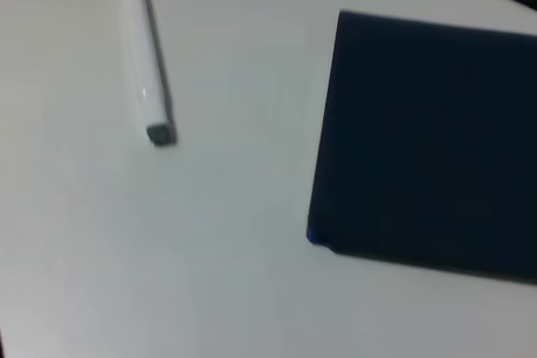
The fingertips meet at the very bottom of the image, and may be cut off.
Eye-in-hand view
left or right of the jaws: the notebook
right
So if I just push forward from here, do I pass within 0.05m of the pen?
no
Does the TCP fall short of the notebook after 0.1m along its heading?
yes
